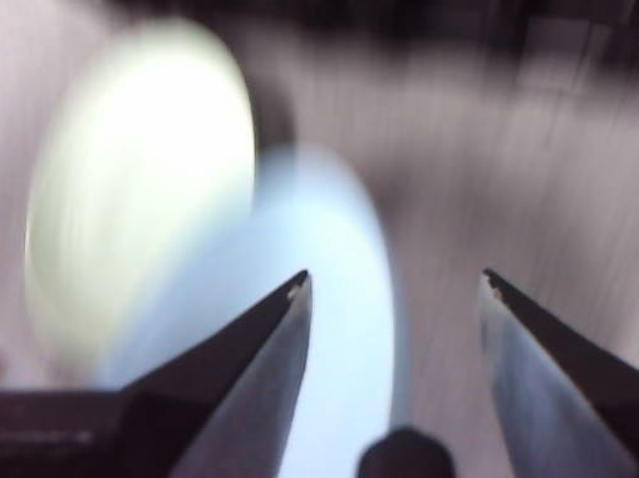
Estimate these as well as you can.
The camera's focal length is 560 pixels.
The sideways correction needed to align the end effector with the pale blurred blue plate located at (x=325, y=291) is 3.9 cm left.
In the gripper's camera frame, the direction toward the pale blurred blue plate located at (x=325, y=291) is down.
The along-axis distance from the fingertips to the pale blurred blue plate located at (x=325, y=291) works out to 15.4 cm.
